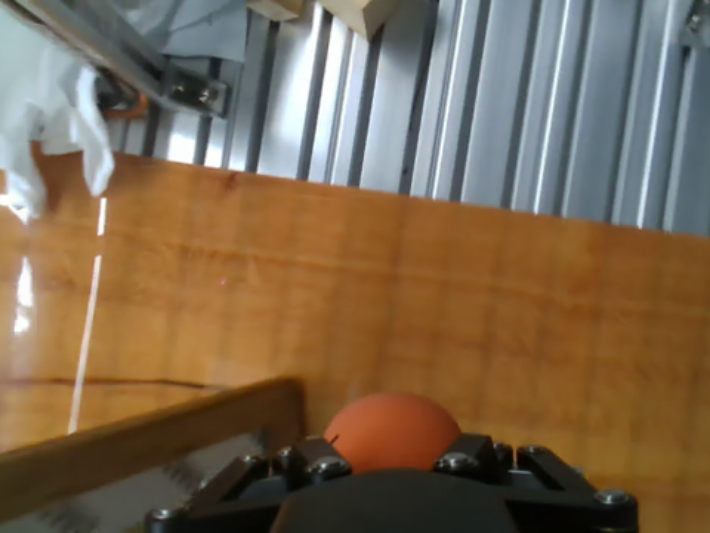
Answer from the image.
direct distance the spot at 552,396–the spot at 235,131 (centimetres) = 31.8
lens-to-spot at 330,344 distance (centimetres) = 51.4
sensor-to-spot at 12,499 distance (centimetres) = 31.5
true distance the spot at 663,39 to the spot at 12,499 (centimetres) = 52.4
